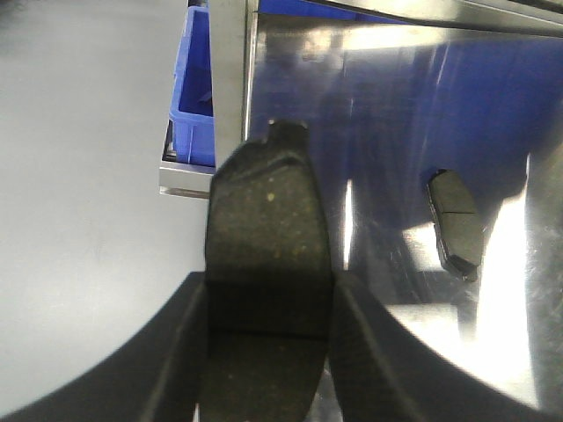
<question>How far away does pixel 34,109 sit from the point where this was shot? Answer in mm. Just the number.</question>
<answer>1414</answer>
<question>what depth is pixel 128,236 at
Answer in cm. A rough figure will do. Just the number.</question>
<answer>122</answer>
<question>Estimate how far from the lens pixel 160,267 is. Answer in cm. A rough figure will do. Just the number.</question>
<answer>118</answer>
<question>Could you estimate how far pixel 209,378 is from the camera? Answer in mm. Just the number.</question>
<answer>121</answer>
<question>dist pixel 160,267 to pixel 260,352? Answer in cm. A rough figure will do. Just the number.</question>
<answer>111</answer>
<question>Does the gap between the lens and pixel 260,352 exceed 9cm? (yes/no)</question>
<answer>yes</answer>
